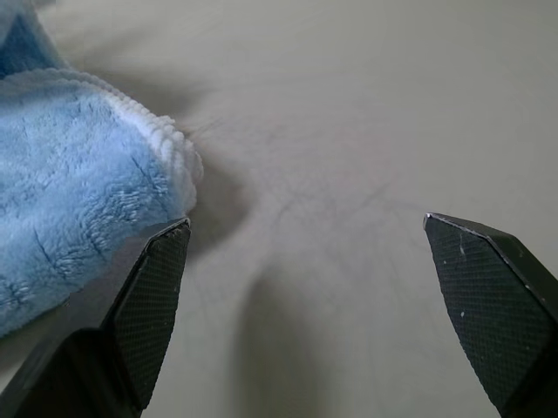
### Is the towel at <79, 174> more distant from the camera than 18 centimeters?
nope

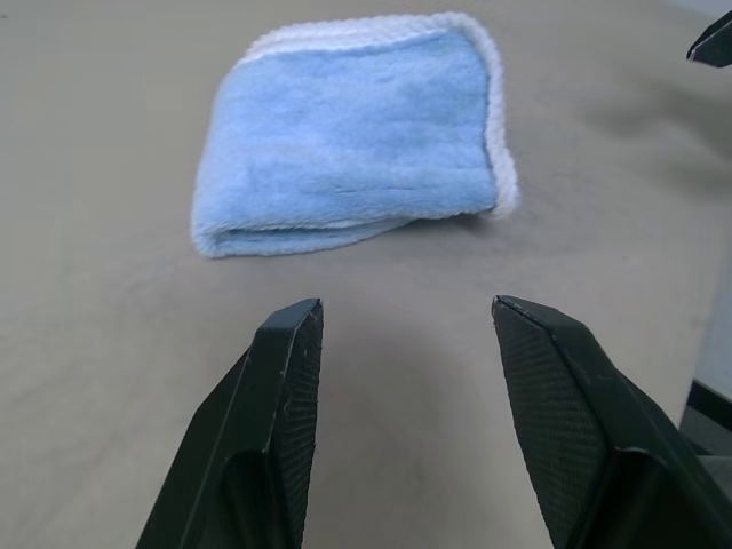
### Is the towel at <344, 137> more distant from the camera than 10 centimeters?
yep

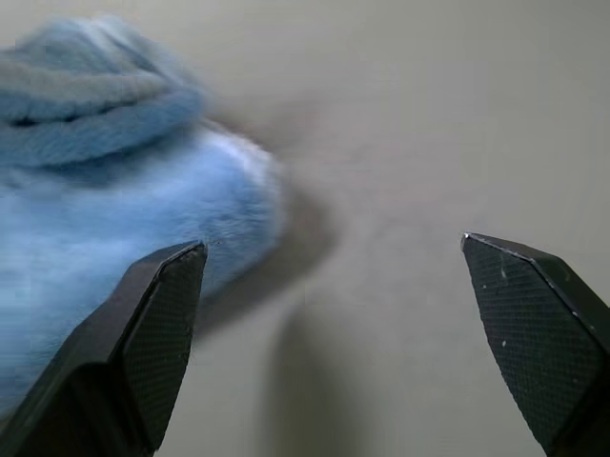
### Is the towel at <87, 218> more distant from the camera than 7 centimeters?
yep

